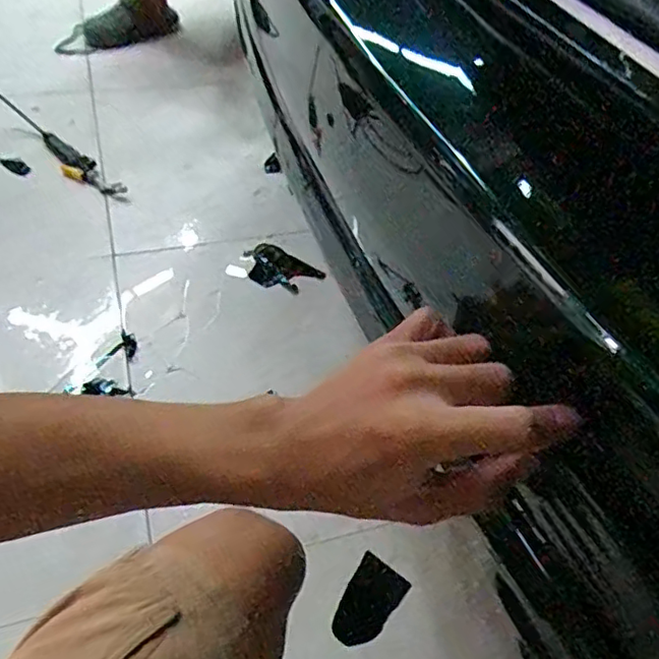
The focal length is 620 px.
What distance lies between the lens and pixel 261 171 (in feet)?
4.229

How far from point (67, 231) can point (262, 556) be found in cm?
82.9

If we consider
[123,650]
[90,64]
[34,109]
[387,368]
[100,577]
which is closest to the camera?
[387,368]

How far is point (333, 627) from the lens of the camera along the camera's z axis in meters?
0.730

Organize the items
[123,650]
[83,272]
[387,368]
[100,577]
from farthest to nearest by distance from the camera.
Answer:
[83,272] > [100,577] > [123,650] > [387,368]

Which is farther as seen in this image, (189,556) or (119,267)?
(119,267)

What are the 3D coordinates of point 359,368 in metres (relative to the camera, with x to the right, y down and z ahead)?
(0.013, 0.018, 0.280)

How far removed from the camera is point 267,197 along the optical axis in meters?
1.239

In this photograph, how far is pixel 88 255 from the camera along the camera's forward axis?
1.093 metres

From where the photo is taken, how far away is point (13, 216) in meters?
1.095

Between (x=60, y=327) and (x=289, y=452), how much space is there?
92.2 centimetres

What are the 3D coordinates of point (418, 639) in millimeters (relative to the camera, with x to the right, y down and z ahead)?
(105, 366, 736)

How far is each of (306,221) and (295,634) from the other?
2.335ft

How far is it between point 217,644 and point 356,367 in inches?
10.79

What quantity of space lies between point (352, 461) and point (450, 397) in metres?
0.049

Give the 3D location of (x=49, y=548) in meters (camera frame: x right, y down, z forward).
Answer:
(-0.329, 0.258, 0.732)

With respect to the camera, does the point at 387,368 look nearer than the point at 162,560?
Yes

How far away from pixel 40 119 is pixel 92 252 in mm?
449

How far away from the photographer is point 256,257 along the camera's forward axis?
1117mm

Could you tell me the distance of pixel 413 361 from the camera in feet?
0.872

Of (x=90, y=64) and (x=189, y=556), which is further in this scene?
(x=90, y=64)

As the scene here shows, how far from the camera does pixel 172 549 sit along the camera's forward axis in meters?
0.477

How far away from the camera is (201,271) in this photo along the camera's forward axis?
114.7cm
